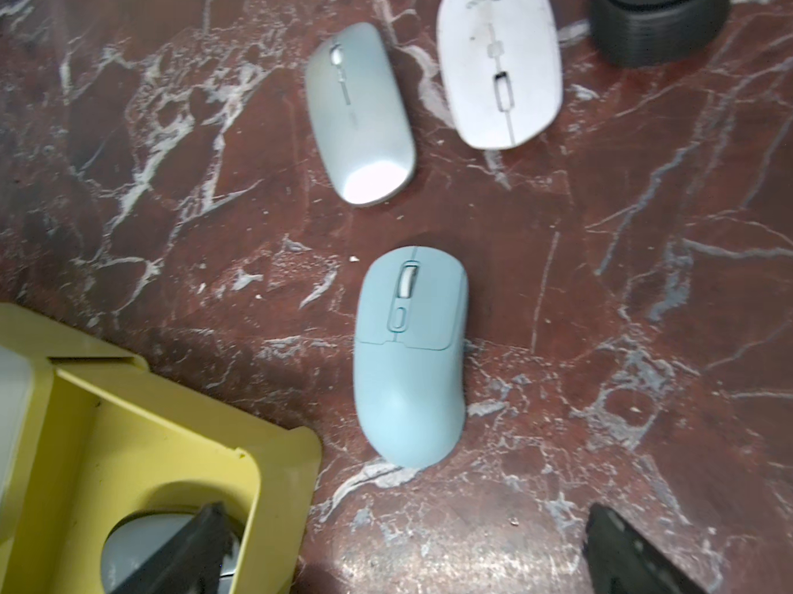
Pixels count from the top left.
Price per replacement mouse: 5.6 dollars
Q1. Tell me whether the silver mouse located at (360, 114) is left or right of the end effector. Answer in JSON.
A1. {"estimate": "left"}

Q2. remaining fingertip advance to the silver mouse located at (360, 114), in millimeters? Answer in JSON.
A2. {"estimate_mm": 184}

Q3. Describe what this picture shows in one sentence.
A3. Several computer mice are on a reddish-brown marbled surface, with another one inside an open container at the lower left.

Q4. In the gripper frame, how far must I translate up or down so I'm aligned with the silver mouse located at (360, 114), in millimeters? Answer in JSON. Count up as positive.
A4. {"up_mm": 80}

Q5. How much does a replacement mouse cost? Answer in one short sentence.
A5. A replacement mouse costs 5.6 dollars.

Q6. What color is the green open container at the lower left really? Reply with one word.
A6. Yellow

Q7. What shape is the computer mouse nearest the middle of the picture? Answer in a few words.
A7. A rounded, elongated oval

